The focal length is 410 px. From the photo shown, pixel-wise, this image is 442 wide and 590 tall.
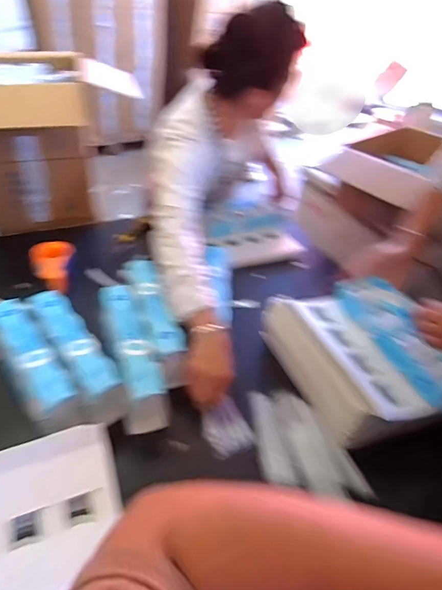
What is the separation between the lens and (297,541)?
26.6 centimetres

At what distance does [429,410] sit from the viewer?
75.3cm

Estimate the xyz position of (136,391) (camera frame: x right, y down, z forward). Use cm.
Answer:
(-14.2, 15.1, 70.1)

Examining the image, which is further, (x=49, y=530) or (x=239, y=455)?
(x=239, y=455)

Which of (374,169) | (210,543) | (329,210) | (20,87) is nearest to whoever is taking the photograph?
(210,543)

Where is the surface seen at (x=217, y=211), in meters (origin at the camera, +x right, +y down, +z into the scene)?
(-0.010, -0.241, 1.147)

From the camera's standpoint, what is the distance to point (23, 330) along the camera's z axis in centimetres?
74.1

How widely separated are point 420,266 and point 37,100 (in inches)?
37.34

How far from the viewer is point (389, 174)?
1222mm

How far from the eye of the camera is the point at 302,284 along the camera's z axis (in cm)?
111.1

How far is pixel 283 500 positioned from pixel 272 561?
31 mm

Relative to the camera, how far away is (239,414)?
787 mm

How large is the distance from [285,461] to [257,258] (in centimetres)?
54.8

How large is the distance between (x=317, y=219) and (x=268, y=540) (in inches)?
57.93

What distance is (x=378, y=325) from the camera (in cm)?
85.3

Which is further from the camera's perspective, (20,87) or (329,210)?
(329,210)

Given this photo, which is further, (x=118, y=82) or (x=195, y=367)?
(x=118, y=82)

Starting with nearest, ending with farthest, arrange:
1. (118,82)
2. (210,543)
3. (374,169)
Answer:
(210,543)
(118,82)
(374,169)

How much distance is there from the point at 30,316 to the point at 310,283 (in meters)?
0.688

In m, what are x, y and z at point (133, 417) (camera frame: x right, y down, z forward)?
(-0.149, 0.196, 0.718)

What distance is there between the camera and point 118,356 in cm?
73.4

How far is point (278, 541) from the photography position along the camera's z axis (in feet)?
0.878

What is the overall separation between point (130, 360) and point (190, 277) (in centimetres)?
19.0
